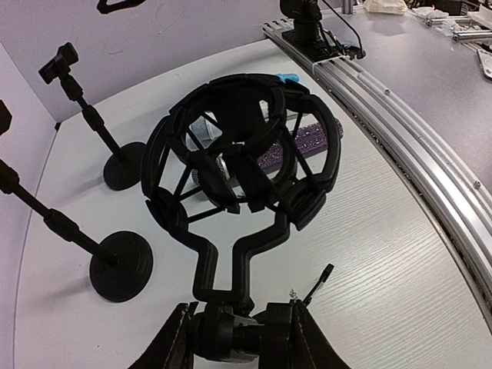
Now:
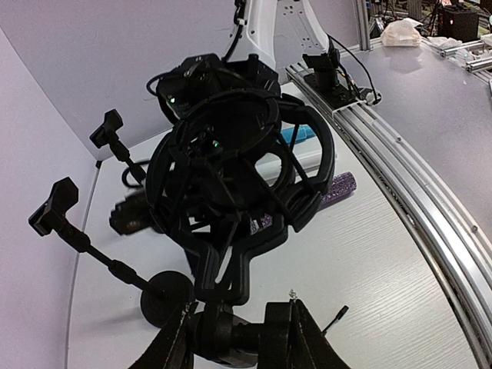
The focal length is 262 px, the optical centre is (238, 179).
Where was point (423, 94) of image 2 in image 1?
[409, 54]
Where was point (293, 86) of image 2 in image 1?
[269, 42]
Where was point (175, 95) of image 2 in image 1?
moved
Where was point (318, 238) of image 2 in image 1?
hidden
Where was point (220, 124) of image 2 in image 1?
moved
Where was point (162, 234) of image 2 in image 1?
[118, 190]
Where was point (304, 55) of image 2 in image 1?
[282, 7]
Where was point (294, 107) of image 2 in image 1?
moved
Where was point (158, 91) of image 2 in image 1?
moved
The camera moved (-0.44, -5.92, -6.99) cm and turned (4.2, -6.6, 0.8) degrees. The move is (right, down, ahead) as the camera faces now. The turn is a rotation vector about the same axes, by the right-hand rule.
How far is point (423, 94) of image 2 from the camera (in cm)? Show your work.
In image 1: (409, 54)
Lens distortion: too large to triangulate
Estimated depth ≈ 54.7 cm
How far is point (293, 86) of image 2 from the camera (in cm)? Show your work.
In image 1: (269, 42)
Lens distortion: too large to triangulate
Estimated depth ≈ 75.4 cm
